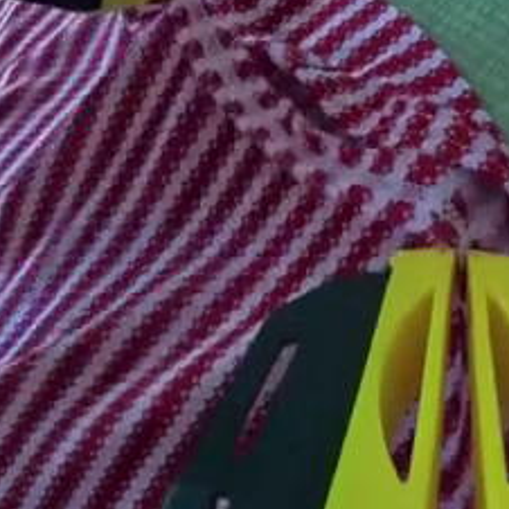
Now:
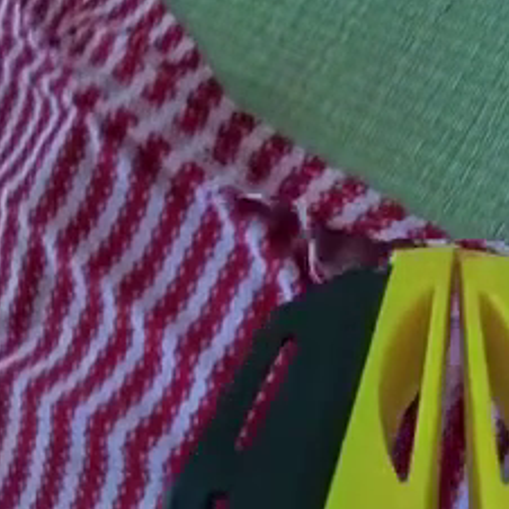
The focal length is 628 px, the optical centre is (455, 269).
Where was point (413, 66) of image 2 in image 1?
out of view
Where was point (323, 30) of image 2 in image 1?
out of view
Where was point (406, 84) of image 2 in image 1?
out of view
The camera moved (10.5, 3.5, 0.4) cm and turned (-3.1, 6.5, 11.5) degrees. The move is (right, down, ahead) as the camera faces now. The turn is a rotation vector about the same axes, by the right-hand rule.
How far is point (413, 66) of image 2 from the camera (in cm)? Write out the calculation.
Match in image 1: out of view, so can't triangulate
Depth by eye ≈ 26.6 cm
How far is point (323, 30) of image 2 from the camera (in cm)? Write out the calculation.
Match in image 1: out of view, so can't triangulate
Depth by eye ≈ 27.6 cm
